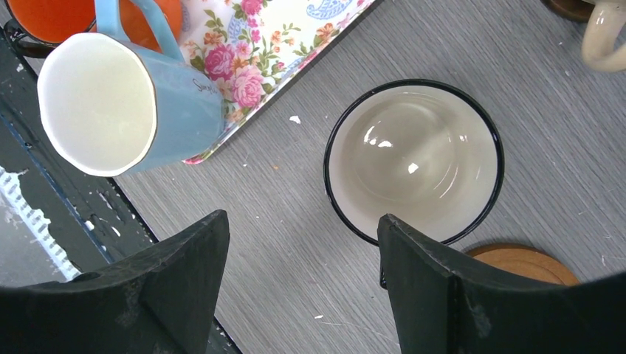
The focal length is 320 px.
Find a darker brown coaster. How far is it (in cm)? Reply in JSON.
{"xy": [516, 258], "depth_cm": 24.3}
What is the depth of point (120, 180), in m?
0.327
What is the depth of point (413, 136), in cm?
25.0
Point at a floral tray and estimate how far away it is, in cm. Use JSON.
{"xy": [251, 40], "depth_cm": 26.9}
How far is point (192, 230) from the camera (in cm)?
11.6
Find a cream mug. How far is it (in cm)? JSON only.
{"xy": [605, 59], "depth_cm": 16.8}
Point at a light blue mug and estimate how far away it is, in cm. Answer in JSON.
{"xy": [131, 107], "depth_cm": 19.2}
